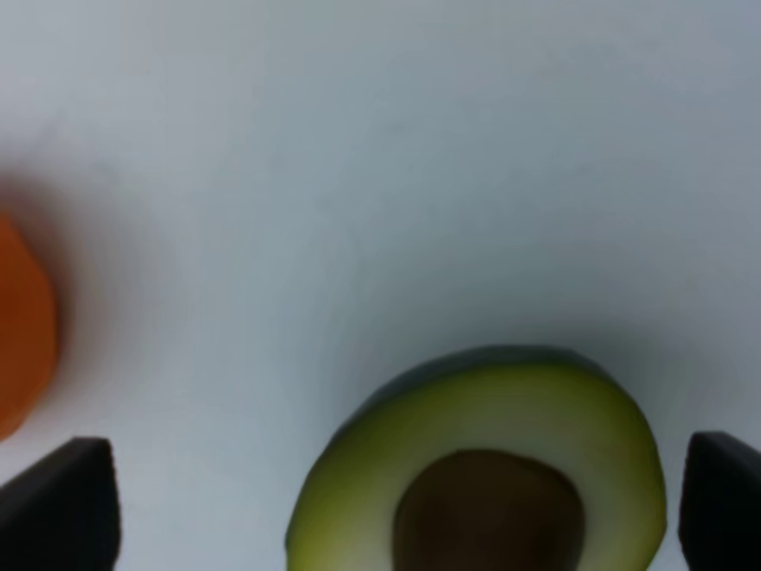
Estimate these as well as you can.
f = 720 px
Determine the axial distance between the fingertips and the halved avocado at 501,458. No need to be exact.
2 cm.
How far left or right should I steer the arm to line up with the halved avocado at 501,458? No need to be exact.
2 cm right.
